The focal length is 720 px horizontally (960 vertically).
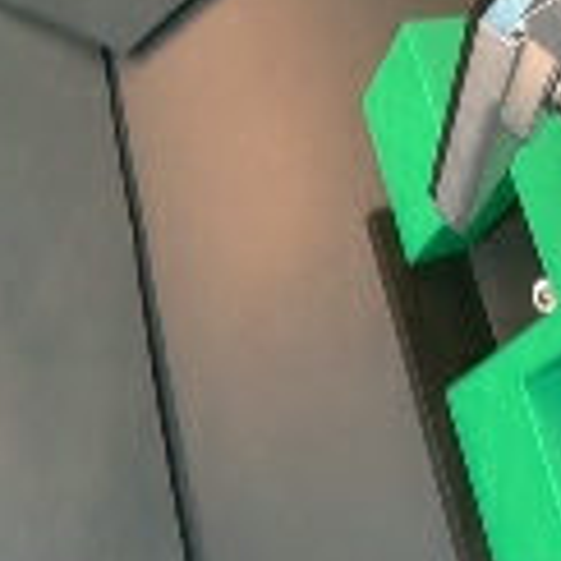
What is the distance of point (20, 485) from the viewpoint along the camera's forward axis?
365 millimetres

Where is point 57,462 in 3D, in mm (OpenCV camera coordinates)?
(-114, 69, 372)

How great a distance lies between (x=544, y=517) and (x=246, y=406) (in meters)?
0.165

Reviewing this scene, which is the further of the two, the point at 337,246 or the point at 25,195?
the point at 25,195

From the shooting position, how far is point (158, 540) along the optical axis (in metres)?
0.374

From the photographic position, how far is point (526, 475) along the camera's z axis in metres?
0.250

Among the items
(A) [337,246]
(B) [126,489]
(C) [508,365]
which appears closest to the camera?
(C) [508,365]

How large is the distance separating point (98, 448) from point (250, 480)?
0.264ft

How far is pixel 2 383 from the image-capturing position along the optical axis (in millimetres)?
375

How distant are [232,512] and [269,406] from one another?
0.146 ft

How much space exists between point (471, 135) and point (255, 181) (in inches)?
10.23

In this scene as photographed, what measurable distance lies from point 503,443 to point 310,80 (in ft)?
0.570

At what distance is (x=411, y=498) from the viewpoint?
0.324 metres

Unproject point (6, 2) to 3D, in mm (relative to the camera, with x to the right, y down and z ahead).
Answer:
(-170, -129, 429)

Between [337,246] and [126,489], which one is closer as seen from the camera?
[337,246]

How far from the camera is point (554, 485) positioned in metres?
0.238

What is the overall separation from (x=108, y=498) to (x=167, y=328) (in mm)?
74

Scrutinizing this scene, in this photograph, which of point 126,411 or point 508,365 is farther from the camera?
point 126,411

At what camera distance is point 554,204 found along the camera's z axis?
8.64 inches

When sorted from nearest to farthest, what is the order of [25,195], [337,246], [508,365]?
1. [508,365]
2. [337,246]
3. [25,195]

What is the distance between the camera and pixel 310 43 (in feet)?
1.212

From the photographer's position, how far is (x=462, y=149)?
0.128 meters

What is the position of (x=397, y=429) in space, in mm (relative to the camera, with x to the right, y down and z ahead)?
(52, 49, 329)
